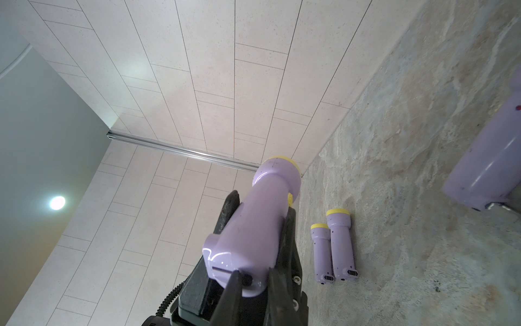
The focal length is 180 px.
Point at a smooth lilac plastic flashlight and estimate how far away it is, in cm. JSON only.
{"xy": [339, 218], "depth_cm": 37.1}
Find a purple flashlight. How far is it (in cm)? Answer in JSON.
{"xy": [243, 249], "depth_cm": 10.0}
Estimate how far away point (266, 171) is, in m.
0.179
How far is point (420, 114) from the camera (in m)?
0.264
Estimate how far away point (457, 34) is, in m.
0.233
